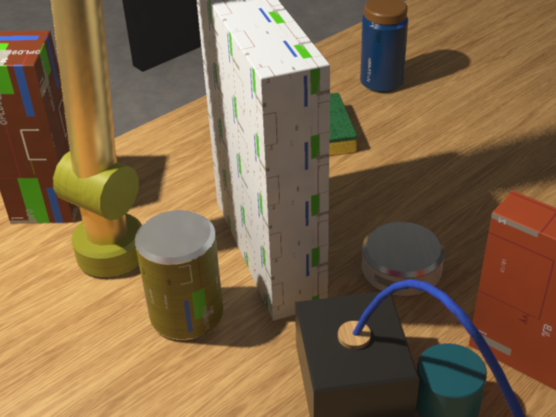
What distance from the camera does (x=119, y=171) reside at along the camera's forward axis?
81.7 centimetres

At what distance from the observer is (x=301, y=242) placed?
2.526 ft

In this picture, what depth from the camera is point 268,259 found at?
0.776m

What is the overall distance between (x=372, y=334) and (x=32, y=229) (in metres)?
0.434

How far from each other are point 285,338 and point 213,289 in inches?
3.43

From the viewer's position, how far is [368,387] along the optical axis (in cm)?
68.3

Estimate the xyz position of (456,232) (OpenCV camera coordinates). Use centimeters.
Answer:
(20.0, 2.7, 91.7)

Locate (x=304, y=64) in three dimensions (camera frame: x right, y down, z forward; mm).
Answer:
(21, -115, 660)

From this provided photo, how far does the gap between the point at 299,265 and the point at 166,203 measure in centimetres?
24.6

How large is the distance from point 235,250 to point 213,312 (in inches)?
4.72

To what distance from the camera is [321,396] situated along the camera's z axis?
68.2cm

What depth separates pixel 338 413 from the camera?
2.297 ft

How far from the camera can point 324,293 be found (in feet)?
2.707

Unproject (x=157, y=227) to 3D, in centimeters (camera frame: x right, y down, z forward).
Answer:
(-11.2, 1.7, 77.2)

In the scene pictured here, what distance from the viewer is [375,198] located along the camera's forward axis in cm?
96.9

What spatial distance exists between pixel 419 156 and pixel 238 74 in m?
0.383

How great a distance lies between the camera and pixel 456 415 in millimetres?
704
